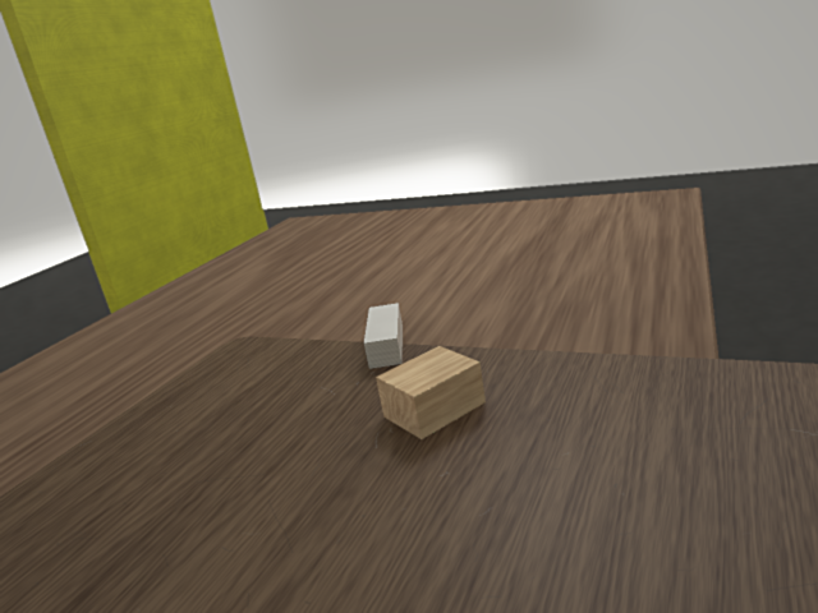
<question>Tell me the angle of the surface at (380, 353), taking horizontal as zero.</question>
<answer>approx. 90 degrees</answer>
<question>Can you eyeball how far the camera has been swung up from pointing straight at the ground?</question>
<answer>approx. 69 degrees</answer>
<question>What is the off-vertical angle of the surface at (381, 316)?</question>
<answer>approx. 90 degrees</answer>
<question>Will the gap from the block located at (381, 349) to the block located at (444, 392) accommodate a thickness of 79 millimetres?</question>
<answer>no</answer>
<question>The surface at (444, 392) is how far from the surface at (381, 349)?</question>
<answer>approx. 91 millimetres</answer>
